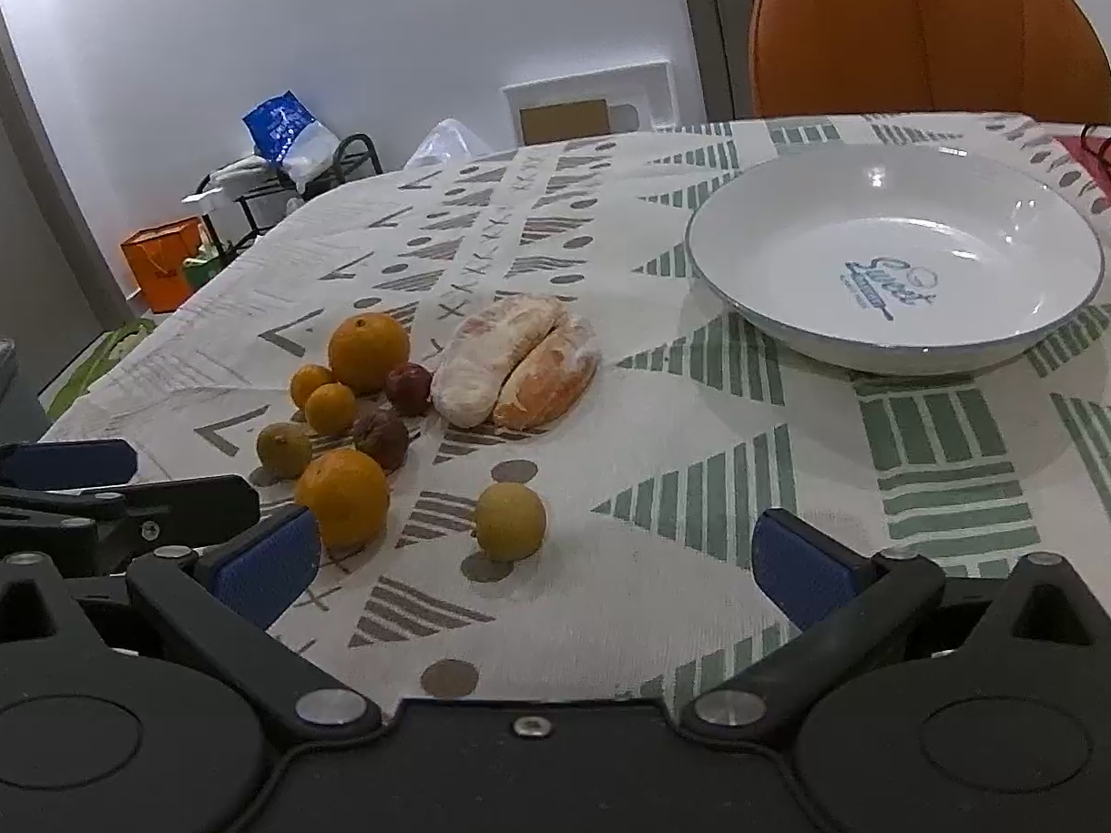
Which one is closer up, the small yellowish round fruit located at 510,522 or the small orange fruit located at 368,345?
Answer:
the small yellowish round fruit
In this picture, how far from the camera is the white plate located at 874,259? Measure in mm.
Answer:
318 millimetres
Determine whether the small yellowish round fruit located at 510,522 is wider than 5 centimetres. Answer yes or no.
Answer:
no
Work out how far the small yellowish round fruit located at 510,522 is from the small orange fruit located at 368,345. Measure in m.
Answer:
0.14 metres
